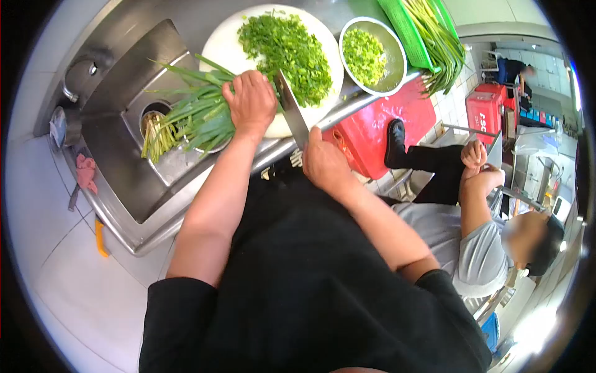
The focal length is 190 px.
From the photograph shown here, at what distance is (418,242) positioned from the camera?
29.0cm

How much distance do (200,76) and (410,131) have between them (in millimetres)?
1088

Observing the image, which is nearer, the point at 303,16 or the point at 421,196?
the point at 303,16

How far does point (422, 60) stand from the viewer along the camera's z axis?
1.629ft

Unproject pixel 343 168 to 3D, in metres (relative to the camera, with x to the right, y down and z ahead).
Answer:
(0.090, -0.016, 0.375)

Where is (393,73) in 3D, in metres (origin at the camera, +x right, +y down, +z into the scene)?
(0.327, -0.355, 0.531)

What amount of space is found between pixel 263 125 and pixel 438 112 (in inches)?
92.28

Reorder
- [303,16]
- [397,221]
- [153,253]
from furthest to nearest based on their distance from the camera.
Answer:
[153,253], [303,16], [397,221]

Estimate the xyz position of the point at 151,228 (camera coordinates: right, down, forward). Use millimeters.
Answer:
(-521, 184, 510)

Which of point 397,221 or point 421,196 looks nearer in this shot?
point 397,221

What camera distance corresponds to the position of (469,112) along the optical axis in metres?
1.832

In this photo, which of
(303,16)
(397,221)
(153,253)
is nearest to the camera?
(397,221)

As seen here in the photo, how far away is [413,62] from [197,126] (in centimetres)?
77.2

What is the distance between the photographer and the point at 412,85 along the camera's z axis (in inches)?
36.01

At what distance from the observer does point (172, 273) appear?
184 mm

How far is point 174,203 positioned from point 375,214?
0.559 metres

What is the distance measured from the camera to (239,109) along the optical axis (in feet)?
1.239

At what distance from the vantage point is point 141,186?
64.9 centimetres

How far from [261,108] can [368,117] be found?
69.6 cm

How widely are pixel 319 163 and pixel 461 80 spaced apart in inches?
118.00

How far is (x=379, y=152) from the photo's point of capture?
95.9cm

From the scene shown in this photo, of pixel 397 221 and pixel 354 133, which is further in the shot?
pixel 354 133

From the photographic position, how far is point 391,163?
946mm
